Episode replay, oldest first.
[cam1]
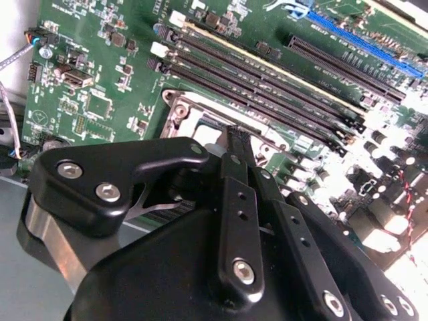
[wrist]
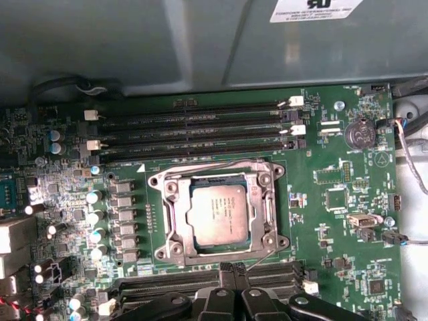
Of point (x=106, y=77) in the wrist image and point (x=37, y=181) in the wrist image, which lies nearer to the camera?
point (x=106, y=77) in the wrist image

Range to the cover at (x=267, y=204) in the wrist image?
197 millimetres

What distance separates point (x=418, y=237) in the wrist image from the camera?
226 millimetres

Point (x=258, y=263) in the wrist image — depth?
200 millimetres

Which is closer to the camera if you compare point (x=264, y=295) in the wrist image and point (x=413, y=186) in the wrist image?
point (x=264, y=295) in the wrist image

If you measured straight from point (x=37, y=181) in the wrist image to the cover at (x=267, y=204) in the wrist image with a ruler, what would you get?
172 millimetres

